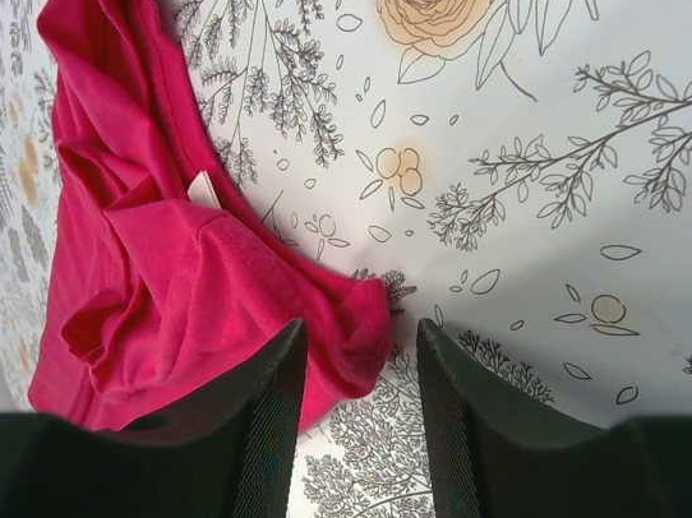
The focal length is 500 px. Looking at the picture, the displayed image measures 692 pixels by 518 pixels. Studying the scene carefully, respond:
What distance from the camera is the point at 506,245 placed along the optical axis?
12.7 centimetres

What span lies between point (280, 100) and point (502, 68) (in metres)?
0.084

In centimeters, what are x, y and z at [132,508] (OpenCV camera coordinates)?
(-2.0, 2.3, 4.7)

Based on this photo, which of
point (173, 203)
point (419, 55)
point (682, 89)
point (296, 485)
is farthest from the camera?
point (296, 485)

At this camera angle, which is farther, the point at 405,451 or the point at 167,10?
the point at 167,10

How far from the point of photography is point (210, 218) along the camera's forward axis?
0.194 metres

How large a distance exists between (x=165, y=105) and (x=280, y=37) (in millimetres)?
77

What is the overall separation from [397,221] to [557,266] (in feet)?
0.163

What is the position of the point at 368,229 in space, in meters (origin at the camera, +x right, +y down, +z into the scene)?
(0.007, -0.010, 0.161)

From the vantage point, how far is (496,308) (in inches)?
5.30

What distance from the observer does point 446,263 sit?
0.143 meters

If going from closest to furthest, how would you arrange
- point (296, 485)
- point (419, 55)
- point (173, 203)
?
point (419, 55)
point (173, 203)
point (296, 485)

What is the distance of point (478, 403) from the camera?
0.272 feet

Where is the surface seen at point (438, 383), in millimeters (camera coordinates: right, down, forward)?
(19, 25, 102)

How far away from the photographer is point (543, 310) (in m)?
0.125

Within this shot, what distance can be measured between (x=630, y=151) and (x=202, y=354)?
6.91 inches

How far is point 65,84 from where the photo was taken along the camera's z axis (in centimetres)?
25.3

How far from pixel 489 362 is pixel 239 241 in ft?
0.318

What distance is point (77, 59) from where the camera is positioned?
219 millimetres

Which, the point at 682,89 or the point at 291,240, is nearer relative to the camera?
the point at 682,89

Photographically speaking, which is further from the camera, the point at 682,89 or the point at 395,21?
the point at 395,21

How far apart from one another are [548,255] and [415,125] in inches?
1.98

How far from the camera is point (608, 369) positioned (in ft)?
0.382
